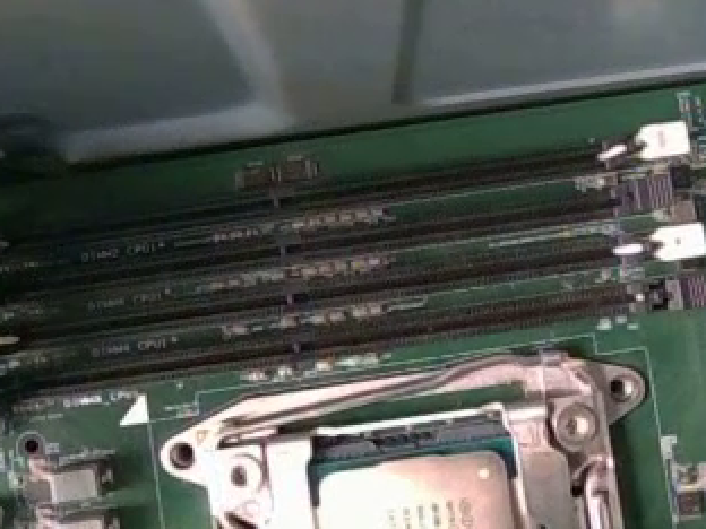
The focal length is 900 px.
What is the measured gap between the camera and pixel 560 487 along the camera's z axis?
183 mm

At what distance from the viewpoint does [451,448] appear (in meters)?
0.186

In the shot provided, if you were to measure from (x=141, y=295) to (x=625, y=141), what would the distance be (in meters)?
0.107

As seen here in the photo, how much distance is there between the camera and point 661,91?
0.193 m

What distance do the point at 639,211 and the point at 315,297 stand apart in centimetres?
7.0

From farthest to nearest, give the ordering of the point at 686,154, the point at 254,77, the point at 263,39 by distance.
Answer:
1. the point at 686,154
2. the point at 254,77
3. the point at 263,39

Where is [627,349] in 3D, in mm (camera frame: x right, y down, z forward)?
(59, 18, 191)

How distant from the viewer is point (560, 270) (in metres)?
0.189

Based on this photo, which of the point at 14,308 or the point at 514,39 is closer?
the point at 514,39

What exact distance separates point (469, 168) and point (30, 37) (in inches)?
3.79

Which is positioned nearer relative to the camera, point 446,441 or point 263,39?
point 263,39

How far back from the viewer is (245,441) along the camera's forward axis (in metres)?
0.187

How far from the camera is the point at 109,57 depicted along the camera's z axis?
13.9cm

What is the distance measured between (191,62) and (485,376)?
9.0cm

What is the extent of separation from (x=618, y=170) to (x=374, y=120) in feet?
0.174

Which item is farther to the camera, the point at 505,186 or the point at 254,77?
the point at 505,186

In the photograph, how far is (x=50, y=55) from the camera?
0.135m

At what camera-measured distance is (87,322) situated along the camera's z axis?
191 mm

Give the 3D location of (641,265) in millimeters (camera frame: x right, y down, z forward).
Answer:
(61, 0, 186)

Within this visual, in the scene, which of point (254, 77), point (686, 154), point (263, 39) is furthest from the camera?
point (686, 154)

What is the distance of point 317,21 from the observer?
0.122 metres

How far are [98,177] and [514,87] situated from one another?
3.57 inches

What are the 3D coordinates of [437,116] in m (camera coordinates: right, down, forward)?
(0.018, -0.032, 0.193)
